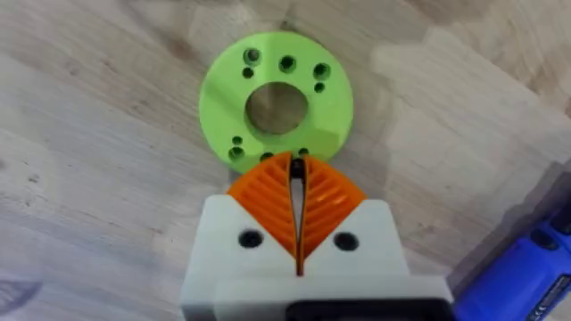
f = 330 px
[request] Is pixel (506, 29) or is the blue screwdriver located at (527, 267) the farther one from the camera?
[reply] blue screwdriver located at (527, 267)
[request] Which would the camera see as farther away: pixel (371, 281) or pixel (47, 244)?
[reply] pixel (47, 244)
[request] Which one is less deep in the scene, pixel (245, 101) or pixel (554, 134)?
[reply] pixel (245, 101)
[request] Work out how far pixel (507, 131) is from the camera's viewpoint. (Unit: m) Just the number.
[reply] 0.224
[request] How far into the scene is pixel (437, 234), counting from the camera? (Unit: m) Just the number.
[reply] 0.254
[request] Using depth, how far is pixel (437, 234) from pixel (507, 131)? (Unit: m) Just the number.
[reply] 0.090
